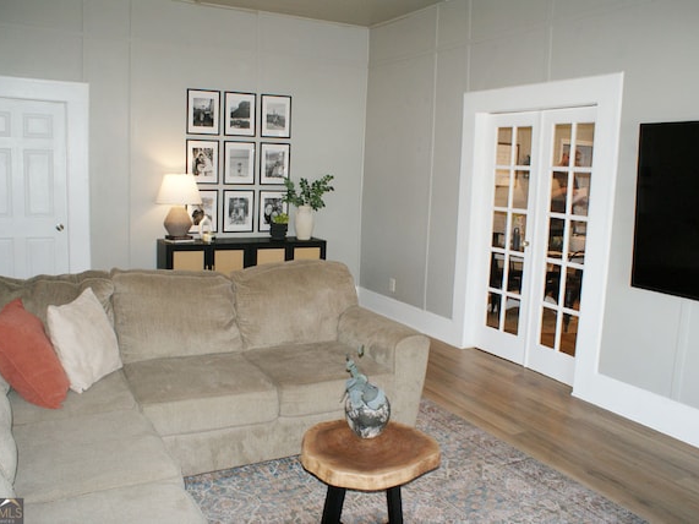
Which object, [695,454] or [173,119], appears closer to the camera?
[695,454]

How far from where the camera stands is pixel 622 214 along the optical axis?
13.7ft

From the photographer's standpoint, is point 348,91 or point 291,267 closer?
point 291,267

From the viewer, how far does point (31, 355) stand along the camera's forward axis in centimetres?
279

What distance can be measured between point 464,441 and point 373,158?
3.93m

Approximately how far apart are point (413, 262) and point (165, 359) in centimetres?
332

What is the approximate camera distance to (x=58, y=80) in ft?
18.4

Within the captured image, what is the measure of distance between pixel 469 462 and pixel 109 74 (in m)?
4.57

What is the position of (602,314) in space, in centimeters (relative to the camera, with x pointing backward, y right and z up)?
(-434, 167, -34)

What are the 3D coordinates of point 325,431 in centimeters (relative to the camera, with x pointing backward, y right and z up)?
(-257, -10, -67)

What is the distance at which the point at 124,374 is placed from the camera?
3295 millimetres

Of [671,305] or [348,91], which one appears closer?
[671,305]

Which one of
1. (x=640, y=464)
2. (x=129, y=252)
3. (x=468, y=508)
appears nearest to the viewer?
(x=468, y=508)

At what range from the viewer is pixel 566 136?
4759mm

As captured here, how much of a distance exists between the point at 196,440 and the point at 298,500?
0.55 meters

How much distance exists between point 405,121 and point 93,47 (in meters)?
2.94

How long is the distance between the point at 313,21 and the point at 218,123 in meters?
1.48

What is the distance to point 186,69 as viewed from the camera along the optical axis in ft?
20.2

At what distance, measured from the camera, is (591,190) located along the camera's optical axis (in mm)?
4373

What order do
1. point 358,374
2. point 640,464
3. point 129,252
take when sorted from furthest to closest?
point 129,252, point 640,464, point 358,374

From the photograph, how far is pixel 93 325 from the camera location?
125 inches

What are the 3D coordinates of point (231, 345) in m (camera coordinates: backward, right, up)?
(-3.74, -0.68, -0.48)

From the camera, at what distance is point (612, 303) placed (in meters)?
4.28
